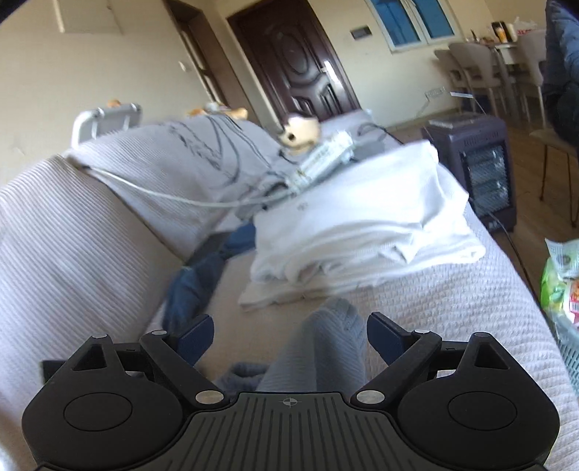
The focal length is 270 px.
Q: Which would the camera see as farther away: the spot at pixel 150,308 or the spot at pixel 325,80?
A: the spot at pixel 325,80
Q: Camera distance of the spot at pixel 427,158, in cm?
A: 33.6 cm
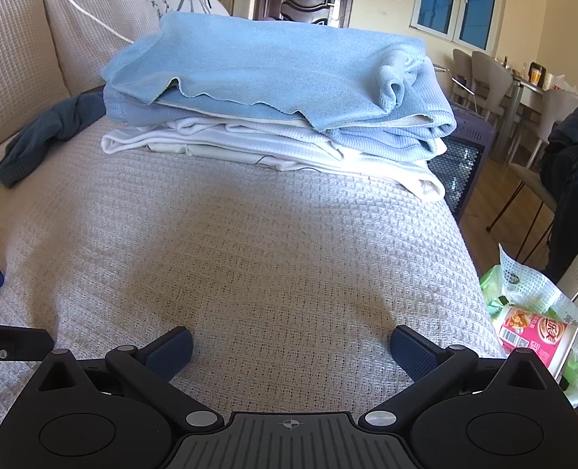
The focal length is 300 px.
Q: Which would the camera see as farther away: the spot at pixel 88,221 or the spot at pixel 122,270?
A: the spot at pixel 88,221
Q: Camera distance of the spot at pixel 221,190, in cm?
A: 22.7 cm
